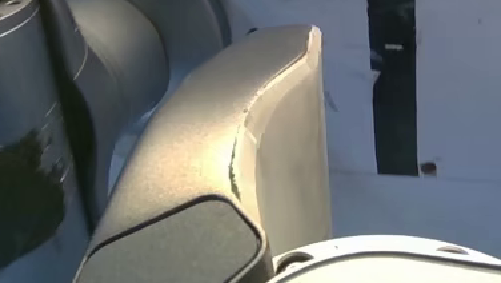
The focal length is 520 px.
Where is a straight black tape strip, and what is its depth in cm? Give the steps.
Location: (388, 2)
Edge pixels: (369, 10), (415, 8)
Size in pixels = √((415 − 369)² + (10 − 8)²) = 46 px
Real size ≈ 2.0 cm
Depth = focal length × real size / size in pixels = 520 × 2.0 / 46 = 22.6 cm
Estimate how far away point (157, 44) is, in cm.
22.8
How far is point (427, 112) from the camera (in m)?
0.24
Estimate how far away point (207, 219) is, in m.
0.07
